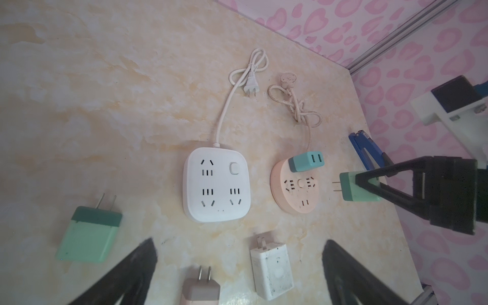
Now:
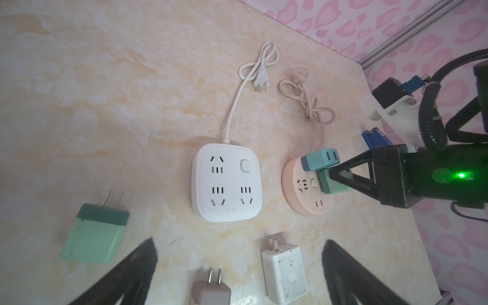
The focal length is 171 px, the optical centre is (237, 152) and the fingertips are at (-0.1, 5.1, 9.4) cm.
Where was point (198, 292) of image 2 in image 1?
[189, 289]
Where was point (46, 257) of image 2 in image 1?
[42, 258]
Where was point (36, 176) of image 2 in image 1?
[32, 180]
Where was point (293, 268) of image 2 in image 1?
[279, 265]
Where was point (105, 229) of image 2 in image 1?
[99, 230]
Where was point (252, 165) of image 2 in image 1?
[241, 167]
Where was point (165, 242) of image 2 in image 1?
[157, 241]
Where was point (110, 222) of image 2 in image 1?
[104, 223]
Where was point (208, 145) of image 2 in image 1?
[199, 149]
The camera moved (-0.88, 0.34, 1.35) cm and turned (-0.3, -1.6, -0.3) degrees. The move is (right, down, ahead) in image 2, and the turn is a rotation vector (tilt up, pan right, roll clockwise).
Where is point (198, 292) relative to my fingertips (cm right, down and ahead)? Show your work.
Match in image 1: (189, 289)
Lens distortion: small
Without the rotation = (189, 289) rotated by (0.3, 1.6, 0.3) degrees = (194, 286)
Parallax in y = 286 - 292 = -6 px, too small to triangulate
Estimated depth ≈ 18.6 cm
Right of the camera ≈ -4.2 cm
Down from the camera ≈ 14.3 cm
Offset = (right, down, depth) - fingertips = (-4.2, 14.3, 18.6) - (-0.1, 5.1, 9.4) = (-4.1, 9.2, 9.2) cm
Between the fingers? no
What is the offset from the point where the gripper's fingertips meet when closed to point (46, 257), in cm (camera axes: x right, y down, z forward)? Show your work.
Match in image 1: (42, 258)
Lens distortion: small
Without the rotation = (42, 258) rotated by (0.3, 1.6, 0.3) degrees = (53, 253)
Parallax in x = 53 - 46 = 7 px, too small to triangulate
Estimated depth ≈ 15.9 cm
Right of the camera ≈ -17.8 cm
Down from the camera ≈ 9.2 cm
Offset = (right, down, depth) - fingertips = (-17.8, 9.2, 15.9) - (-0.1, 5.1, 9.4) = (-17.7, 4.1, 6.5) cm
Between the fingers? no
